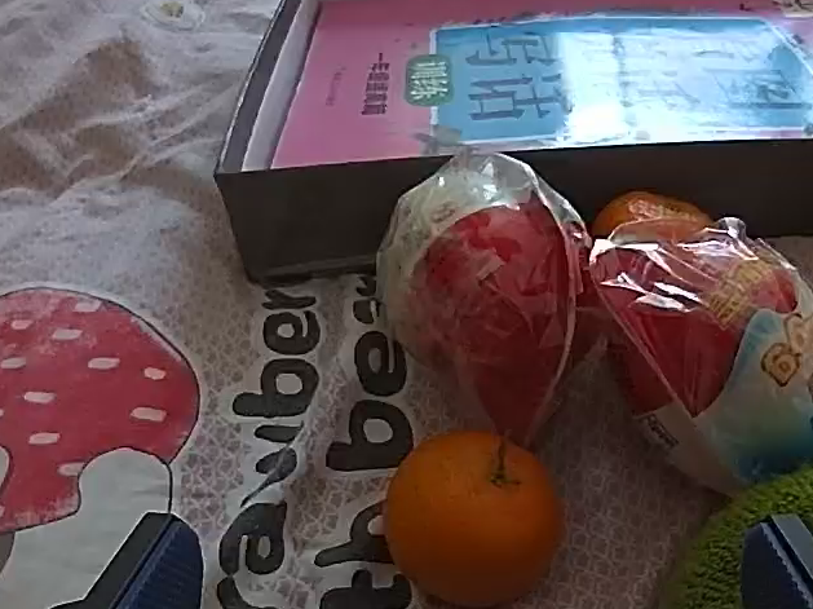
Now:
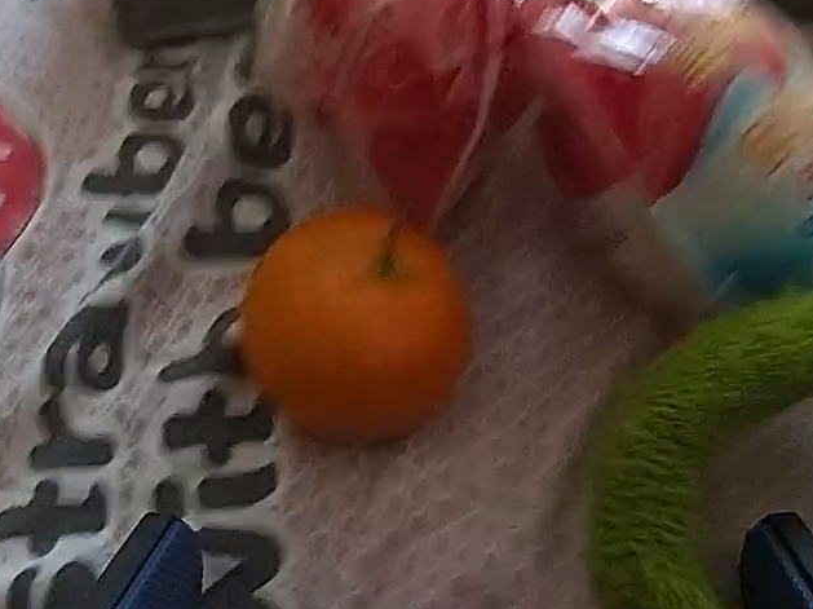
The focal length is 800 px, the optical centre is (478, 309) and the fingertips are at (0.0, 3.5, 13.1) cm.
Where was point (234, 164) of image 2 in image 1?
[361, 390]
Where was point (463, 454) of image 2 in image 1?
out of view
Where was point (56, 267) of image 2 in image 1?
[217, 472]
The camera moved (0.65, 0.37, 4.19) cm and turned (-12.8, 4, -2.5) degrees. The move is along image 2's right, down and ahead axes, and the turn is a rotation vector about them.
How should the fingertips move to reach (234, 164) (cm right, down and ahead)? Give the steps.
In image 1: (361, 390)
Lens distortion: too large to triangulate
Depth by eye ≈ 15.9 cm
Right of the camera ≈ -5.1 cm
Down from the camera ≈ -3.0 cm
From the fingertips = (right, down, depth) − fingertips = (-5.1, -3.0, 15.9) − (0.0, 3.5, 13.1) = (-5.1, -6.5, 2.8) cm
Would the fingertips close on that exact spot? no
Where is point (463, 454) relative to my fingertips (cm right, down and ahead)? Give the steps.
In image 1: out of view, so can't triangulate
Depth by eye ≈ 13.0 cm
Right of the camera = (x − centre x) × depth / focal length = (463 − 478) × 13.0 / 800 = -0.2 cm
Down from the camera = (y − centre y) × depth / focal length = (454 − 309) × 13.0 / 800 = 2.4 cm
From the fingertips = (right, down, depth) − fingertips = (-0.2, 2.4, 13.0) − (0.0, 3.5, 13.1) = (-0.2, -1.1, -0.1) cm
Would the fingertips close on that exact spot? maybe
